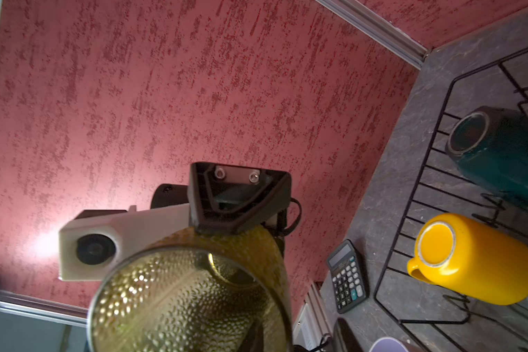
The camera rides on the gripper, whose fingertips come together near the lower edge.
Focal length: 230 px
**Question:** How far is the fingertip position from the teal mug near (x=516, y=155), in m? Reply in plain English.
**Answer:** The distance separating the teal mug near (x=516, y=155) from the fingertips is 0.286 m.

